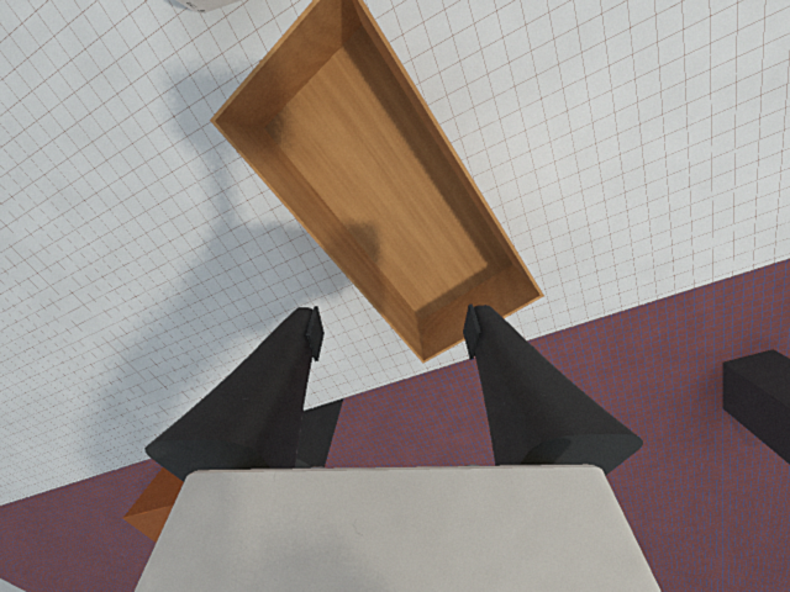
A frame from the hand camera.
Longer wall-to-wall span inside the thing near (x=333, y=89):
21.1cm
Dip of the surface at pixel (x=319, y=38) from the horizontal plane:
90 degrees
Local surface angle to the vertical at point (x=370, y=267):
2 degrees
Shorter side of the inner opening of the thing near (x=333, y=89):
10.0cm
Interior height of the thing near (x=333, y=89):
6.4cm
